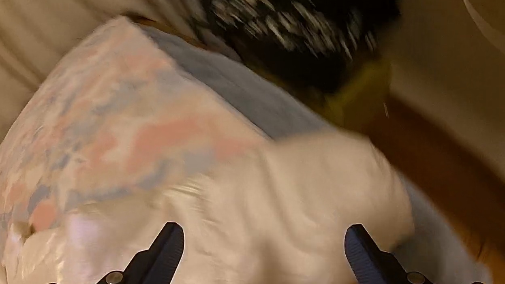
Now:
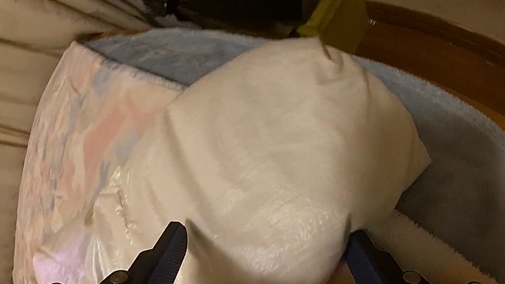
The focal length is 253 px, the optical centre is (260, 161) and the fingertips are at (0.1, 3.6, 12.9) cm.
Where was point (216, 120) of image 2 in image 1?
[302, 175]
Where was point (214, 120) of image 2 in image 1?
[301, 175]
